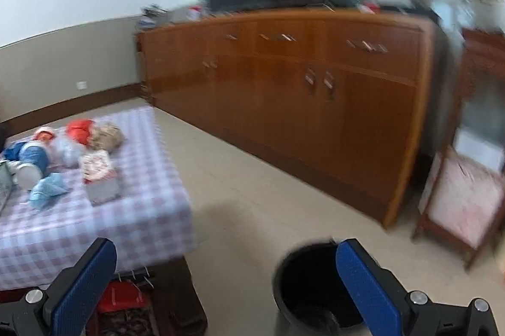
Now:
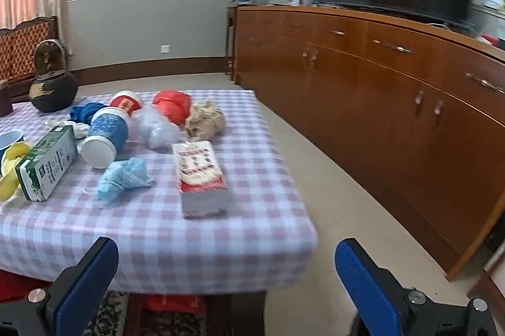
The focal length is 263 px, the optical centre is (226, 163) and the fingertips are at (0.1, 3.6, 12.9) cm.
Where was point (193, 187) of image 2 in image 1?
[92, 181]
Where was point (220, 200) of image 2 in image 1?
[113, 187]
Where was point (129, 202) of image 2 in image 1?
[54, 205]
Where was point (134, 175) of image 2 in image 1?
[55, 185]
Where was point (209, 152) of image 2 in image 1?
[105, 157]
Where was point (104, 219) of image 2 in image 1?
[38, 220]
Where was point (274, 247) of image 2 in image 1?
[157, 211]
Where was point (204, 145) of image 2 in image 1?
[102, 153]
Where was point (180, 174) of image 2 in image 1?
[84, 175]
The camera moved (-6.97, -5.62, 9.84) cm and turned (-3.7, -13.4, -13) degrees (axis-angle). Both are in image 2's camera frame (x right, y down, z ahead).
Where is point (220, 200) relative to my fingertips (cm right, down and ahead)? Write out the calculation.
Same point in image 1: (113, 187)
Lens distortion: small
Corrected for the turn = (113, 187) rotated by (3.7, 13.4, 13) degrees = (180, 151)
Parallax in y = 151 - 200 = -49 px
Pixels from centre = 151 - 163 = -12 px
Depth = (focal length * move down - pixels from centre * move ahead) / parallax = (263 * (-5.62) - (-12) * 9.84) / (-49) = (-1478.06 - (-118.08)) / (-49) = -1359.98 / (-49) = 27.8 cm
Right of the camera = (x - centre x) * depth / focal length = (220 - 226) * 27.8 / 263 = -0.6 cm
Down from the camera = (y - centre y) * depth / focal length = (200 - 163) * 27.8 / 263 = 3.9 cm
From the fingertips = (right, down, depth) - fingertips = (-0.6, 3.9, 27.8) - (0.1, 3.6, 12.9) = (-0.7, 0.3, 14.9) cm
Would closing now pinch that exact spot? no
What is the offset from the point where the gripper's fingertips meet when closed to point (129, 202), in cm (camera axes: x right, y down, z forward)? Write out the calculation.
Same point in image 1: (54, 205)
Lens distortion: large, but it mostly cancels out here
Corrected for the turn = (54, 205) rotated by (3.7, 13.4, 13) degrees = (129, 155)
Parallax in y = 155 - 202 = -47 px
Pixels from centre = 155 - 163 = -8 px
Depth = (focal length * move down - pixels from centre * move ahead) / parallax = (263 * (-5.62) - (-8) * 9.84) / (-47) = (-1478.06 - (-78.72)) / (-47) = -1399.34 / (-47) = 29.8 cm
Right of the camera: about -11.6 cm
Down from the camera: about 4.6 cm
From the fingertips = (right, down, depth) - fingertips = (-11.6, 4.6, 29.8) - (0.1, 3.6, 12.9) = (-11.7, 1.0, 16.9) cm
Would closing now pinch that exact spot? no
